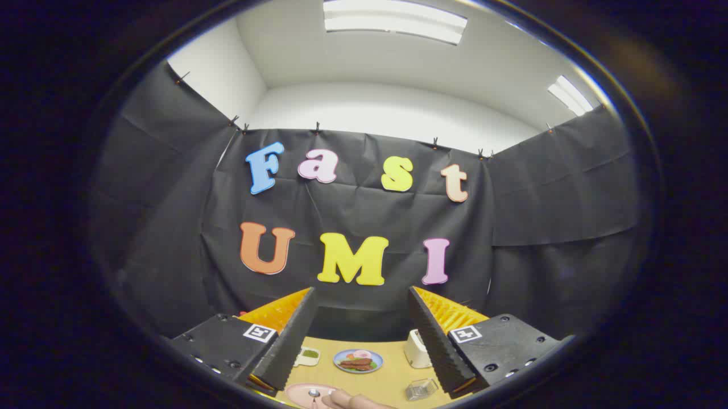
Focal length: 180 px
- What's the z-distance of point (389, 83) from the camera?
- Around 1.86 m.
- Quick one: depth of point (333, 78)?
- Around 1.79 m.
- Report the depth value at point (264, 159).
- Around 0.96 m.
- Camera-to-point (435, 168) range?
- Around 1.14 m.
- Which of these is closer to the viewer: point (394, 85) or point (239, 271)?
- Point (239, 271).
